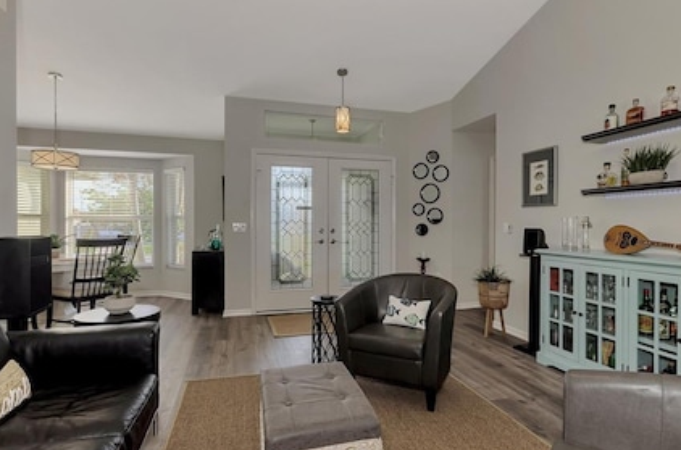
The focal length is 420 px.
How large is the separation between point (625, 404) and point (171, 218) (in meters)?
6.49

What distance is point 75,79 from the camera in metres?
4.45

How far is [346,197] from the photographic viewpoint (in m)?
5.60

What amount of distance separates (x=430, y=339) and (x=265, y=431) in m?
1.33

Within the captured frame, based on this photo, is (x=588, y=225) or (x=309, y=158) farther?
(x=309, y=158)

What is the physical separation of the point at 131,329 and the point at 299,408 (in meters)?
1.05

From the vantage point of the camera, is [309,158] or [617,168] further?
[309,158]

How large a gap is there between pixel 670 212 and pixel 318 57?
342 cm

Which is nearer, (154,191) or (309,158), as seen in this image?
(309,158)

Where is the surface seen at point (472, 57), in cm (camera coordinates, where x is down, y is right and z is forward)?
(-189, 148, 461)

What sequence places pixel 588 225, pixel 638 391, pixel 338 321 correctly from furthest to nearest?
1. pixel 588 225
2. pixel 338 321
3. pixel 638 391

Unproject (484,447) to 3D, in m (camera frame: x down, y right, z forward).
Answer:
(1.18, 0.77, 2.21)

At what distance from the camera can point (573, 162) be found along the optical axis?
12.0ft

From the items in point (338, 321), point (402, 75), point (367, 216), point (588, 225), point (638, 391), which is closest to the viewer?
point (638, 391)

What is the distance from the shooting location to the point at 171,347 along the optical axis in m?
3.94

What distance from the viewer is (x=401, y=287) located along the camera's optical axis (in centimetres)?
325

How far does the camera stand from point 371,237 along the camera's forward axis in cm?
574

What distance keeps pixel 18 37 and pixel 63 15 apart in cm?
61

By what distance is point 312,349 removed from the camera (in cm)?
367

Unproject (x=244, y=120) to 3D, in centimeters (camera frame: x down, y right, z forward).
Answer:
(-130, -118, 512)

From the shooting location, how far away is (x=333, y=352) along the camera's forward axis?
3757 mm

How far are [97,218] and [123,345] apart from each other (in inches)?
201

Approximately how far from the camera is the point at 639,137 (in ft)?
10.2
